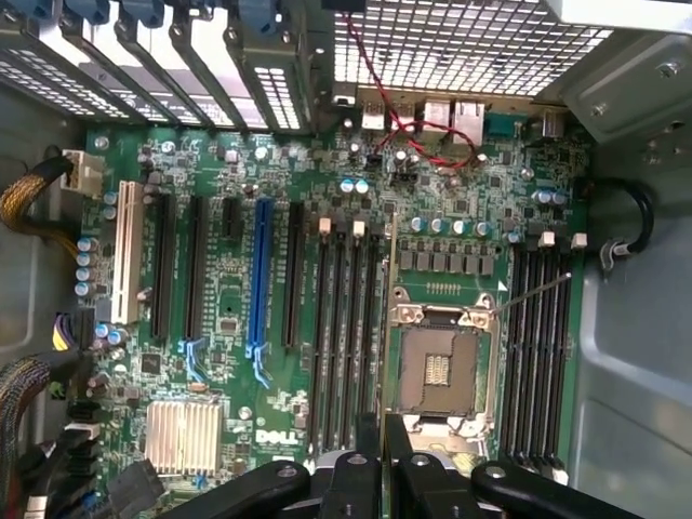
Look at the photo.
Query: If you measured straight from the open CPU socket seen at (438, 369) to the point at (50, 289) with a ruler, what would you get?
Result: 9.6 in
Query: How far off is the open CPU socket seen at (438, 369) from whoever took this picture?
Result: 10.8 in
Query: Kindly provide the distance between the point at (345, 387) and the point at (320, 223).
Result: 4.1 in
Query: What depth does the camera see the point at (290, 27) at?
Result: 6.2 in
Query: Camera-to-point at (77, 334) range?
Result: 9.9 in
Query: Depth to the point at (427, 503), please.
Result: 3.2 in
